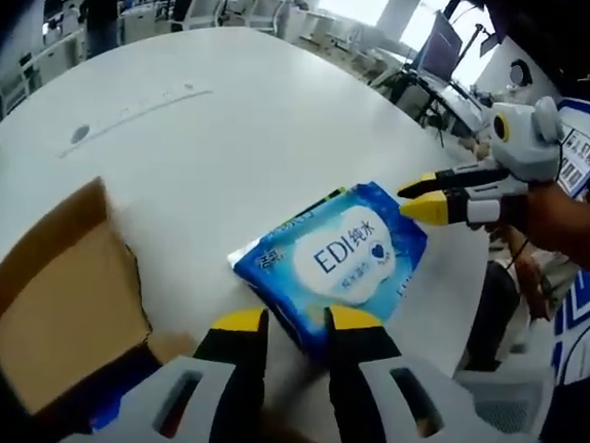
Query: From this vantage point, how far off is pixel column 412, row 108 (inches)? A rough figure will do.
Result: 63 in
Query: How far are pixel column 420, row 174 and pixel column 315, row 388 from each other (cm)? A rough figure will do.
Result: 37 cm
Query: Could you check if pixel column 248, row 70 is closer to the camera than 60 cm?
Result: yes
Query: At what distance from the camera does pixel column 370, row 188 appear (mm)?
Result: 226 mm
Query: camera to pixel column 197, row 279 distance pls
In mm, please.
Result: 167 mm
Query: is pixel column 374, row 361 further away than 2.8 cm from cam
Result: yes
